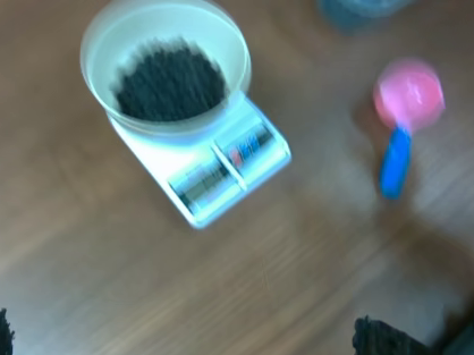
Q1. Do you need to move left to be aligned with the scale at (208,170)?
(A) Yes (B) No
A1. B

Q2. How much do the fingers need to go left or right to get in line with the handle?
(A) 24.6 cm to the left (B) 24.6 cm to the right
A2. B

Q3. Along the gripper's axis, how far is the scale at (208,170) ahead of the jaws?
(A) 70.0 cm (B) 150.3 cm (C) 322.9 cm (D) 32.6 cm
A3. D

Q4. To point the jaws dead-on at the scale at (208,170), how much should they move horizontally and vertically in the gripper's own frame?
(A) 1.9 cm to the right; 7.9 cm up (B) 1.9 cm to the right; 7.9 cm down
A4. B

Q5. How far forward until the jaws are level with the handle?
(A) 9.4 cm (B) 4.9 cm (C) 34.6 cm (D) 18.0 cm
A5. C

